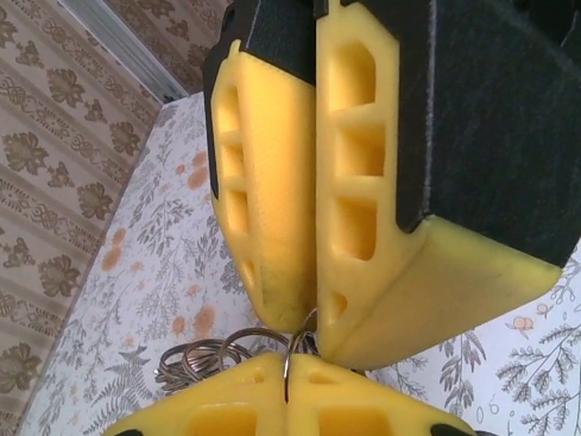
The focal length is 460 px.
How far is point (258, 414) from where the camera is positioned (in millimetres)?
69

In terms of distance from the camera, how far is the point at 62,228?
726 mm

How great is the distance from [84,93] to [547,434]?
2.618 ft

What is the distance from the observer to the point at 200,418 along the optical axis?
2.81 inches

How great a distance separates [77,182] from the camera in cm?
75.9

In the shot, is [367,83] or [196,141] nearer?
[367,83]

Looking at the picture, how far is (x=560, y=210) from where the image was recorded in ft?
0.249

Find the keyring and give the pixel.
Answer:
(208, 354)

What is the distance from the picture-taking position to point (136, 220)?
72.5 cm

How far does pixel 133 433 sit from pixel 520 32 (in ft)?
0.259

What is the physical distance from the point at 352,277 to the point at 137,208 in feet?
2.347

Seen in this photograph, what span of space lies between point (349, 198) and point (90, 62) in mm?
862

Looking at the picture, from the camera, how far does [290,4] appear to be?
10.4cm

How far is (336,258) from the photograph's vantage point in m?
0.079

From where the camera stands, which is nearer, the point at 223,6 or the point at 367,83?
the point at 367,83

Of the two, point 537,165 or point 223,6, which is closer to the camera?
point 537,165

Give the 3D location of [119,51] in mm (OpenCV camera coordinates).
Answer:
(-321, -312, 848)

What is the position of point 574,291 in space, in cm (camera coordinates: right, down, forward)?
(21.8, 5.7, 36.1)
